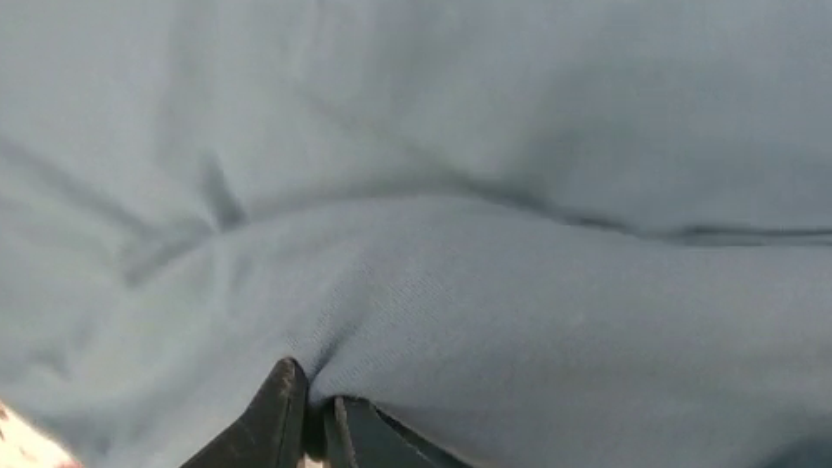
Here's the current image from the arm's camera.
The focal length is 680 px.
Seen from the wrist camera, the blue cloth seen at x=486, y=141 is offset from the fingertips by 4.9 cm right.
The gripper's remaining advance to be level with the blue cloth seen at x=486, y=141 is 7.8 cm.
